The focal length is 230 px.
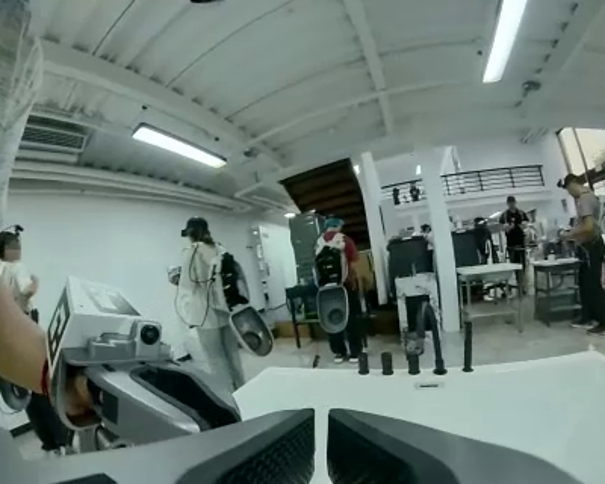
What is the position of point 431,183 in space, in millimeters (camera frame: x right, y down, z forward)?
(1629, -810, 2737)

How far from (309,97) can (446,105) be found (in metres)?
1.72

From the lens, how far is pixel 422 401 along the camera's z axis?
59.5 cm

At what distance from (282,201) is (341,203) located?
1.36 m

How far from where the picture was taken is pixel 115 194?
257.0cm

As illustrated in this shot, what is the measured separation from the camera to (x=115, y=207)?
103.60 inches

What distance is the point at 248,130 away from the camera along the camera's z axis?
2.82 m

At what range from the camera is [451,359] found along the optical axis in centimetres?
170.6

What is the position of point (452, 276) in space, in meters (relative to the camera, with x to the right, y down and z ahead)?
(1.873, 0.351, 2.499)

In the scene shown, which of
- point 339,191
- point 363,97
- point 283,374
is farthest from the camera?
point 339,191

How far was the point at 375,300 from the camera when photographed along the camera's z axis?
323.6cm

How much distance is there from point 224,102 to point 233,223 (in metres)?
2.59

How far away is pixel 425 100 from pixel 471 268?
2122 millimetres

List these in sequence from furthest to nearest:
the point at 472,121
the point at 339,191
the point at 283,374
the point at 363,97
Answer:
the point at 339,191
the point at 472,121
the point at 363,97
the point at 283,374

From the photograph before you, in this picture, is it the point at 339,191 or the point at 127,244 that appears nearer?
the point at 127,244

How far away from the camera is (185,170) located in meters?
3.25

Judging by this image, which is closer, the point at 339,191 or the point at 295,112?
the point at 295,112

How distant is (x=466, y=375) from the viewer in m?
0.59

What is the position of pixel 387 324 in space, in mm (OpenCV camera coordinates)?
(1195, 1117, 2895)

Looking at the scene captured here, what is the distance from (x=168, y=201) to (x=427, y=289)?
3.77 m

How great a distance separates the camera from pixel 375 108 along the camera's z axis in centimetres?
265.2

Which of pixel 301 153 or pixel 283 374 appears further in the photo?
pixel 301 153

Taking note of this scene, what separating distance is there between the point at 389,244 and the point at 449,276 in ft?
3.22
